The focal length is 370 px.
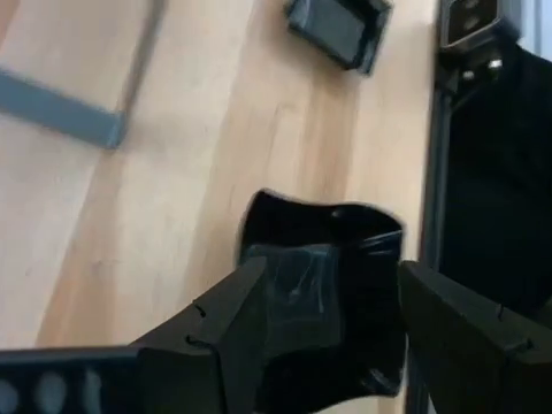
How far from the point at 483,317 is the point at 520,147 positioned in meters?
0.647

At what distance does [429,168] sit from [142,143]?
0.589 feet

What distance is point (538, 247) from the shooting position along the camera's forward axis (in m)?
0.564

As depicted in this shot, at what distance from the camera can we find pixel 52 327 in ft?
0.463

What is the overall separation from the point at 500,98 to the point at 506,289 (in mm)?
312

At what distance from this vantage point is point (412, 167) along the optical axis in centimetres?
23.7

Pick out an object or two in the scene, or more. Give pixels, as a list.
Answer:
- wavy-edged plate (329, 259)

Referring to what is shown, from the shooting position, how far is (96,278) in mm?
149

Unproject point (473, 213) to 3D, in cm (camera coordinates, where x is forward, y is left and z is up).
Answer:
(53.2, -29.4, -0.9)

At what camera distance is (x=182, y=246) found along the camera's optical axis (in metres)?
0.165

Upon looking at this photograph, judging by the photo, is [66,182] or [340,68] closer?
[66,182]

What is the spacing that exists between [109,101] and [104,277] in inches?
2.92

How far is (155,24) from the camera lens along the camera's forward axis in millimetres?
179

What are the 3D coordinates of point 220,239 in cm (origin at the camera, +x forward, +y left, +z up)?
(17.3, 2.5, -1.5)

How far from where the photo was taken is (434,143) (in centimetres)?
25.1

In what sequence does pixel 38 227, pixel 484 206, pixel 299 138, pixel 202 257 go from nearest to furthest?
pixel 38 227 < pixel 202 257 < pixel 299 138 < pixel 484 206

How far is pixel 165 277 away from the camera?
0.160m

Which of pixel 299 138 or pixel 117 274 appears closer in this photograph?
pixel 117 274
